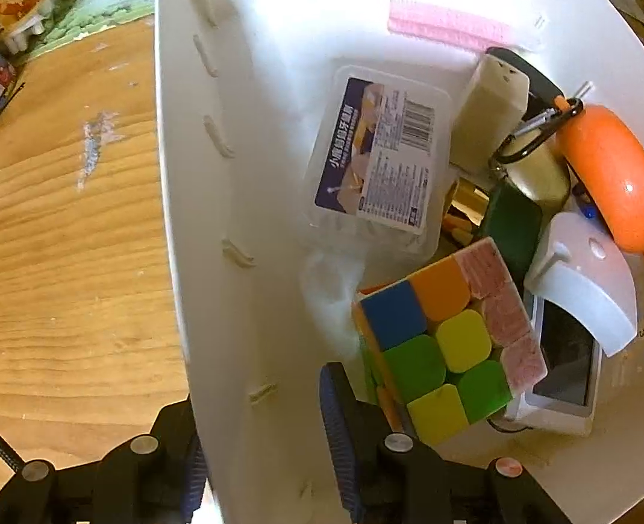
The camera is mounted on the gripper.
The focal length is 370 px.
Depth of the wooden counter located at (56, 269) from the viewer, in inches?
6.7 inches.
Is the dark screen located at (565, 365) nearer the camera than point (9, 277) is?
Yes.
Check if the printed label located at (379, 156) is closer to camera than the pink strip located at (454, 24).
Yes.
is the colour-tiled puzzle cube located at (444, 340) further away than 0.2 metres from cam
No.
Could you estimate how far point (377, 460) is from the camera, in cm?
7.3 centimetres.
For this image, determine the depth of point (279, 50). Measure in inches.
7.9 inches.
